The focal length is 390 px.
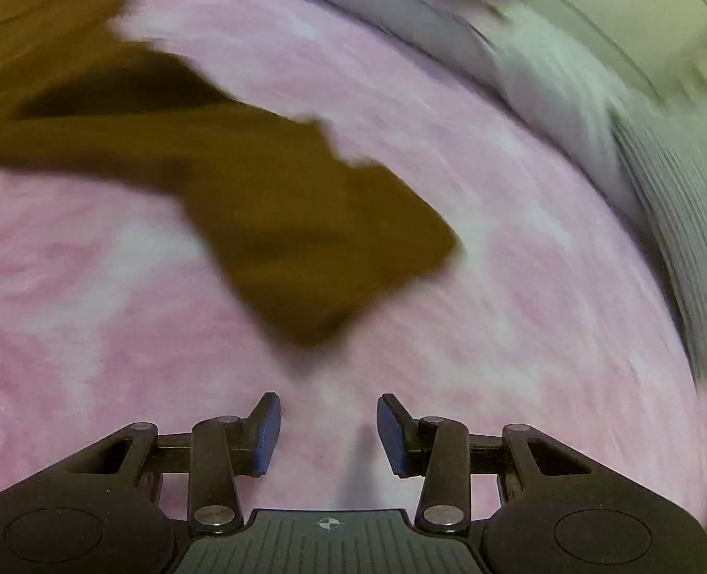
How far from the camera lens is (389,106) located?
368mm

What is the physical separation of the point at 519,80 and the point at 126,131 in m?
0.515

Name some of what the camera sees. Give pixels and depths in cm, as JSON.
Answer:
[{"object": "pillows", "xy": [591, 105], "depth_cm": 46.7}, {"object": "brown garment", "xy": [298, 220], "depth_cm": 20.6}]

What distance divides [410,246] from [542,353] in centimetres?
13.5

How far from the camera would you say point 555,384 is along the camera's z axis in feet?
0.844

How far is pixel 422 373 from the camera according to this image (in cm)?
20.8

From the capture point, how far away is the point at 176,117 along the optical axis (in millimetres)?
211

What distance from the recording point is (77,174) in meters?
0.170

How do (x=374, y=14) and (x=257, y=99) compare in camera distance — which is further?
(x=374, y=14)

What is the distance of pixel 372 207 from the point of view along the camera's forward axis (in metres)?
0.246

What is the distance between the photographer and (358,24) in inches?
18.83

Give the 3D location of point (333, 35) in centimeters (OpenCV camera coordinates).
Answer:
(-2.1, -32.1, 42.1)

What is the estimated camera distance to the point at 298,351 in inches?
7.05

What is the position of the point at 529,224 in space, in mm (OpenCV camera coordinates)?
(179, -65, 364)

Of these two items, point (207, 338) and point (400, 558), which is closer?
point (400, 558)

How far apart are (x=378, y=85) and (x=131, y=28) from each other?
273 mm

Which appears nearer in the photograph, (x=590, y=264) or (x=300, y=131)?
(x=300, y=131)

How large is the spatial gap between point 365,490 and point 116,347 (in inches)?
4.93
